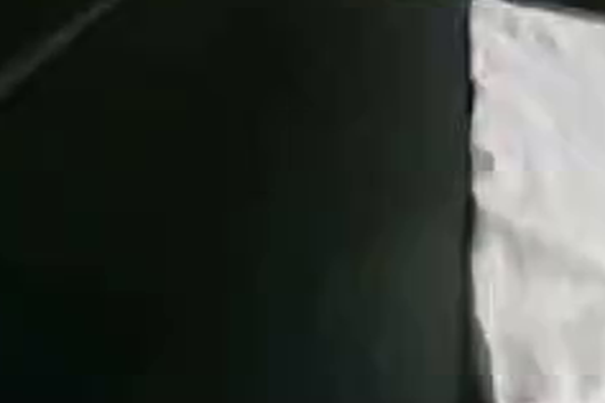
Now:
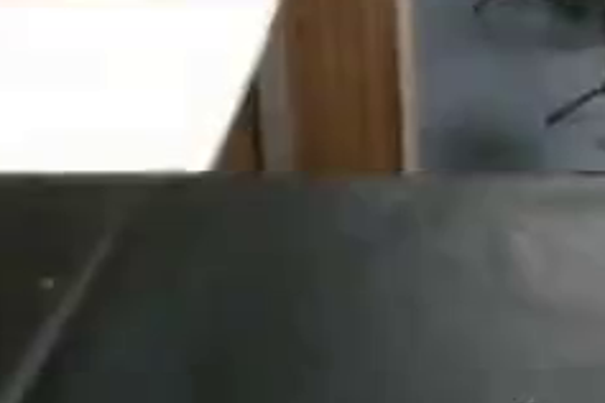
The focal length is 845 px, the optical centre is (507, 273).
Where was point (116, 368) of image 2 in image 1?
[164, 24]
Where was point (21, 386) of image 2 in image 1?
[90, 19]
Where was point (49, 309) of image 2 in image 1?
out of view
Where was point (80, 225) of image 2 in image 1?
out of view
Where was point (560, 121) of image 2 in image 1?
hidden
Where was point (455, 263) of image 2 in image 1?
[440, 25]
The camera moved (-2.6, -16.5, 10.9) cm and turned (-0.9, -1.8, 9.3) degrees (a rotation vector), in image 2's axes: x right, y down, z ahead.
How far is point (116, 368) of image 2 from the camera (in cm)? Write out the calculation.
In image 1: (164, 24)
Lens distortion: small
With the camera's turn undone = (164, 24) rotated by (0.9, 1.8, -9.3) degrees = (157, 69)
Disparity in y = 69 − 368 = -299 px
Pixels from centre = 69 − 273 = -204 px
Depth = (focal length × move down − pixels from centre × move ahead) / disparity = (845 × (-16.5) − (-204) × 10.9) / (-299) = (-13942.5 − (-2223.6)) / (-299) = -11718.9 / (-299) = 39.2 cm
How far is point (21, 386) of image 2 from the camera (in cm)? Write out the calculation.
In image 1: (90, 19)
Lens distortion: small
With the camera's turn undone = (90, 19) rotated by (0.9, 1.8, -9.3) degrees = (85, 77)
Disparity in y = 77 − 386 = -309 px
Pixels from centre = 77 − 273 = -196 px
Depth = (focal length × move down − pixels from centre × move ahead) / disparity = (845 × (-16.5) − (-196) × 10.9) / (-309) = (-13942.5 − (-2136.4)) / (-309) = -11806.1 / (-309) = 38.2 cm
